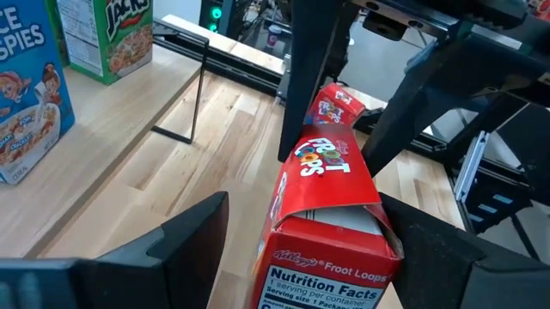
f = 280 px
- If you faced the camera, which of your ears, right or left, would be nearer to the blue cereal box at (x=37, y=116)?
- right
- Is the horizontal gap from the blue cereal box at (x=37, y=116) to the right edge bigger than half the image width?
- yes
